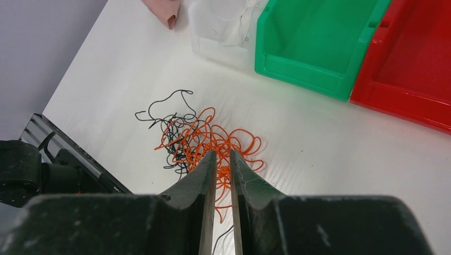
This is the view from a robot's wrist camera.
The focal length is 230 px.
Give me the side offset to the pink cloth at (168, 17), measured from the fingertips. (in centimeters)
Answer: About 10.0 centimeters left, I think.
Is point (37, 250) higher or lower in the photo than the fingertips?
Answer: Point (37, 250) is lower in the photo.
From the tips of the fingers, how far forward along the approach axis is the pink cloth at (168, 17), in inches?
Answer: The pink cloth at (168, 17): 13.2 inches.
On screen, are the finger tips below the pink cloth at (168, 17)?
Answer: Yes.
